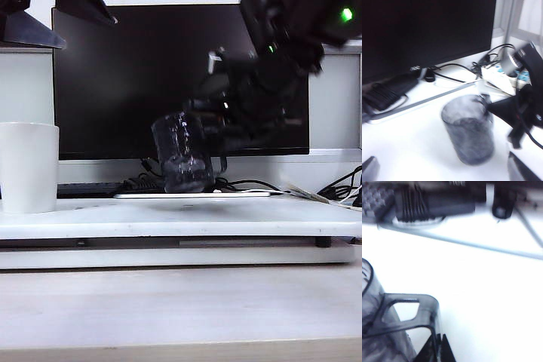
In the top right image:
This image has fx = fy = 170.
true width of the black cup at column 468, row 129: 7.1 centimetres
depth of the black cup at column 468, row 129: 25.1 centimetres
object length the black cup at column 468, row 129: 12.8 centimetres
